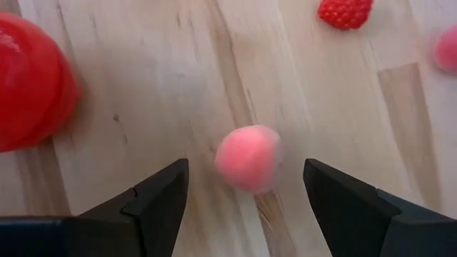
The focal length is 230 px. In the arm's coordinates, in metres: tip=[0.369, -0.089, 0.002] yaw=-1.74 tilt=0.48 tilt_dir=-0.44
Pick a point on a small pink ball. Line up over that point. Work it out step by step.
Small pink ball: pixel (248, 158)
Spot straight below the gripper: (251, 170)
Error right in the image: about -0.003 m
Error up in the image: about 0.007 m
Image right, in the arm's axes = (cos(yaw), sin(yaw)) = (cos(-1.74), sin(-1.74)) = (-0.168, -0.986)
Image up, in the arm's axes = (-sin(yaw), cos(yaw)) = (0.986, -0.168)
Move = error right * image right + error up * image up = -0.003 * (-0.168, -0.986) + 0.007 * (0.986, -0.168) = (0.007, 0.002) m
Target = tip + move = (0.369, -0.089) + (0.007, 0.002) = (0.376, -0.087) m
Length of the move = sqrt(0.007^2 + 0.002^2) = 0.007 m
Lined up before moving (within 0.02 m)? 0.007 < 0.02, so yes
